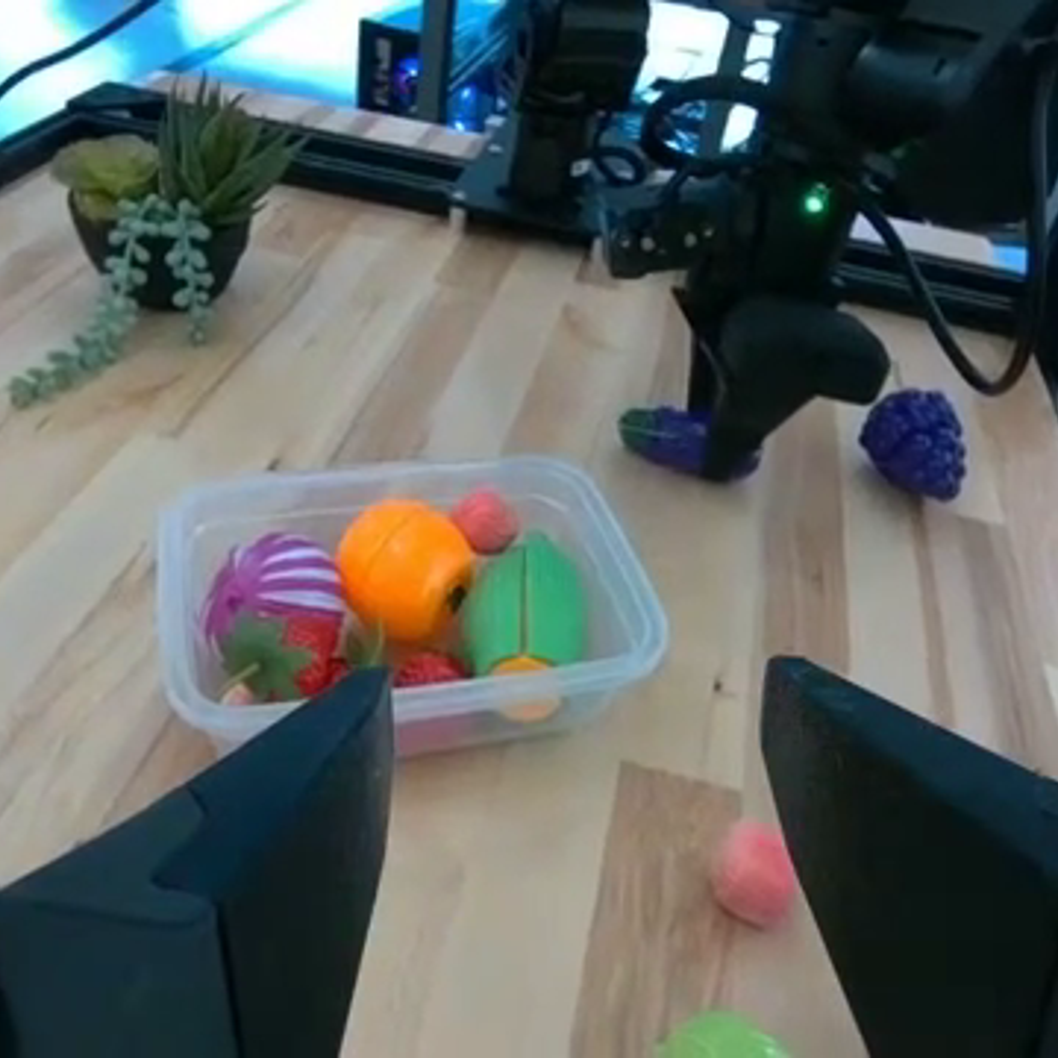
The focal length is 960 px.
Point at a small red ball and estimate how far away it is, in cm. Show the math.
Pixel: (753, 883)
Edges: (744, 917), (769, 827)
Apparent size = sqrt((769 - 744)^2 + (917 - 827)^2) = 93 px
Real size: about 3.0 cm
Depth = focal length * real size / apparent size = 960 * 3.0 / 93 = 31.0 cm
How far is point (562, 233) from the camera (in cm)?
68.8
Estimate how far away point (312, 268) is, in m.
0.631
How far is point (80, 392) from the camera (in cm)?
49.9
